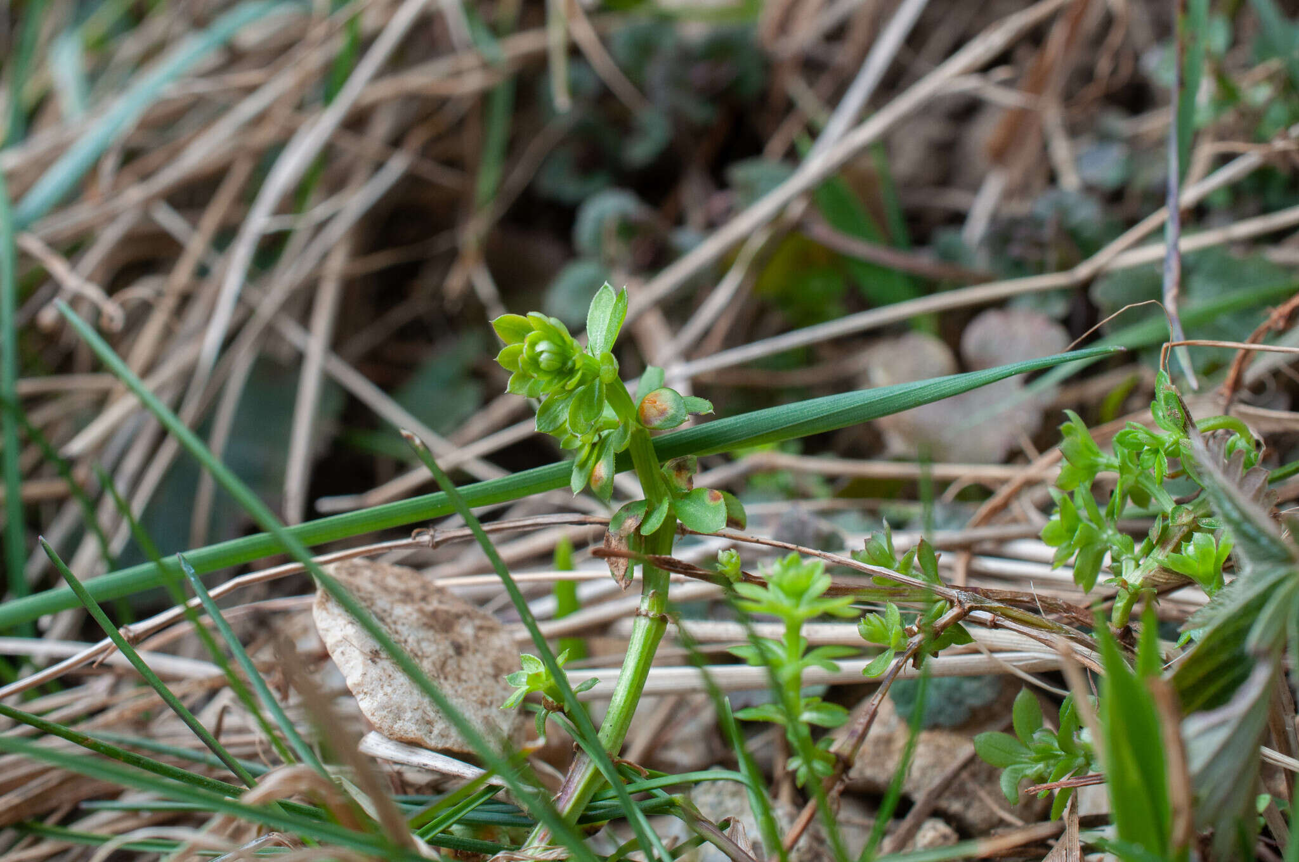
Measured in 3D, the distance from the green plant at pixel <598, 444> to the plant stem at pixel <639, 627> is 2.1 centimetres.
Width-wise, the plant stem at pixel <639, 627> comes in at 0.3 centimetres.
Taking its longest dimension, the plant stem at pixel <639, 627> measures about 5.0 centimetres.
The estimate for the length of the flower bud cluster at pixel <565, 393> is 2.0 centimetres.
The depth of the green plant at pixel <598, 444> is 11.3 centimetres.
